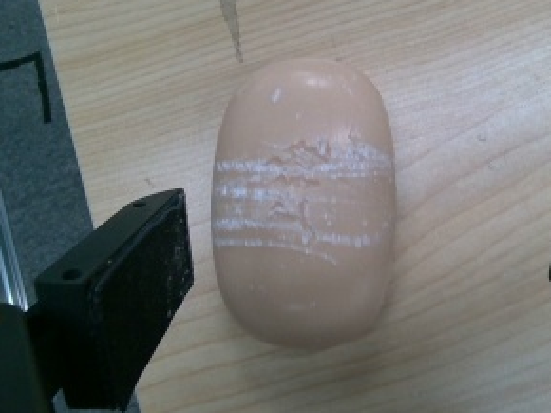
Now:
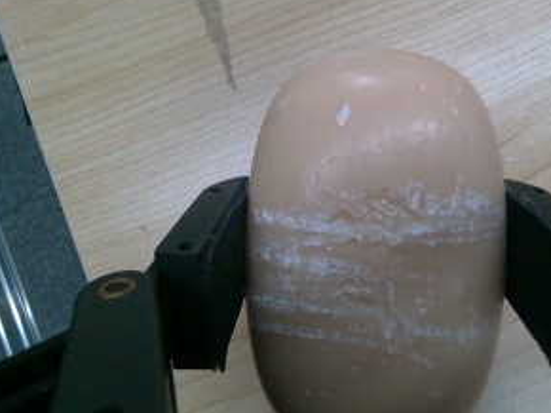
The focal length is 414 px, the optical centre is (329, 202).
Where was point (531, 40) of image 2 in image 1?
[507, 35]
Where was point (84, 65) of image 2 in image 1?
[110, 35]
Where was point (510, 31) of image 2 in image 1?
[489, 26]
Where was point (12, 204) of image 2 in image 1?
[20, 198]
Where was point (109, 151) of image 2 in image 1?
[124, 110]
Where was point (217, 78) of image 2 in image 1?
[227, 52]
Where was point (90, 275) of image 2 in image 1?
[95, 220]
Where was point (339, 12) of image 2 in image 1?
[339, 1]
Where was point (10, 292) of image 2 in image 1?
[9, 284]
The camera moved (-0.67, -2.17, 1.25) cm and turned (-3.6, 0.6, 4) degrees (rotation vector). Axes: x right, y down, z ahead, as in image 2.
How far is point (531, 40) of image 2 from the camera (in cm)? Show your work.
Match in image 1: (507, 35)
Lens distortion: small
With the camera's turn undone = (507, 35) rotated by (3.6, -0.6, -4) degrees = (494, -8)
Parallax in y = -8 - 40 = -48 px
Pixels from centre = -8 - 202 = -210 px
Depth = (focal length × move down - pixels from centre × move ahead) / parallax = (414 × (-2.17) - (-210) × 1.25) / (-48) = (-898.38 - (-262.5)) / (-48) = -635.88 / (-48) = 13.2 cm
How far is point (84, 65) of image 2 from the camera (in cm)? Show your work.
Match in image 1: (110, 35)
Lens distortion: small
With the camera's turn undone = (110, 35) rotated by (3.6, -0.6, -4) degrees = (86, 19)
Parallax in y = 19 - 65 = -46 px
Pixels from centre = 19 - 202 = -183 px
Depth = (focal length × move down - pixels from centre × move ahead) / parallax = (414 × (-2.17) - (-183) × 1.25) / (-46) = (-898.38 - (-228.75)) / (-46) = -669.63 / (-46) = 14.6 cm
